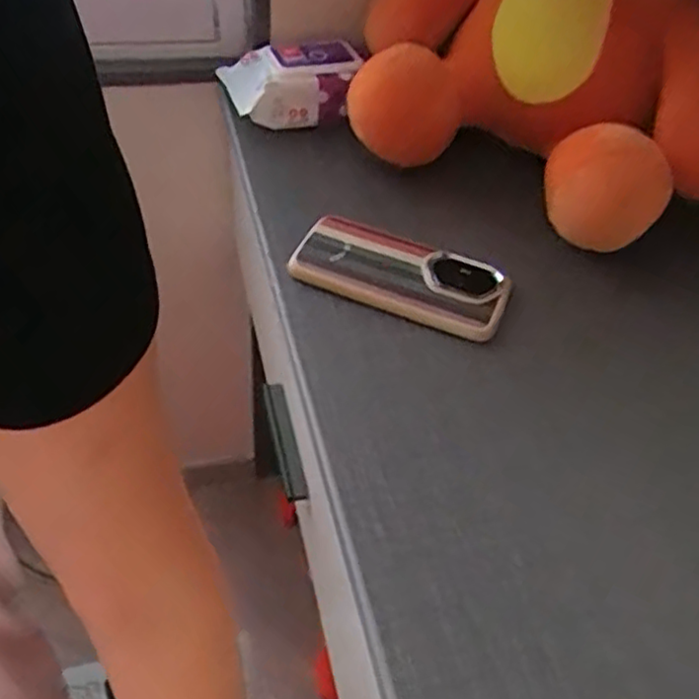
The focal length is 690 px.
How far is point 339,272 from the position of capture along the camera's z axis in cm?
51.8

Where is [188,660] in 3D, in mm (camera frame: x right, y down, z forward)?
(-75, 145, 322)

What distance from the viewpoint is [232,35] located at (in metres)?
0.621

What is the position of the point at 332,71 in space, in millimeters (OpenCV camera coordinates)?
(-15, -236, 589)

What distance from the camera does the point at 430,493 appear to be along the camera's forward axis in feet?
1.450

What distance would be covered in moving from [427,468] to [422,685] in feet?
0.455

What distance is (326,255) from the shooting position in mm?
524

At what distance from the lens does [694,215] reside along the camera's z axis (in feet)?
1.790

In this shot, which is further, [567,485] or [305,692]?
[305,692]

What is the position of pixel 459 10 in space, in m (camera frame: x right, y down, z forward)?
(0.083, -0.256, 0.523)

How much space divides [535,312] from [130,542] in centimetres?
43.6

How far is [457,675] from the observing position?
0.364m

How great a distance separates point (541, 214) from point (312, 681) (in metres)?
0.708

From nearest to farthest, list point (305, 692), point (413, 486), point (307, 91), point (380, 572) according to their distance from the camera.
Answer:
point (380, 572), point (413, 486), point (307, 91), point (305, 692)

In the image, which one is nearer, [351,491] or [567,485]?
[351,491]

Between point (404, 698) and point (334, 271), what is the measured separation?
29.2cm

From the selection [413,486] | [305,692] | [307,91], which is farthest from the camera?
[305,692]

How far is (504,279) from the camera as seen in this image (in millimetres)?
507

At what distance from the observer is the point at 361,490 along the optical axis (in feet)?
1.407

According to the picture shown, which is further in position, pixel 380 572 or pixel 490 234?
pixel 490 234

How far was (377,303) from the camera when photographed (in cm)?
51.3

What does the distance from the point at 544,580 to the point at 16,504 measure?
29.4cm

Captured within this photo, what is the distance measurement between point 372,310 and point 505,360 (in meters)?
0.103
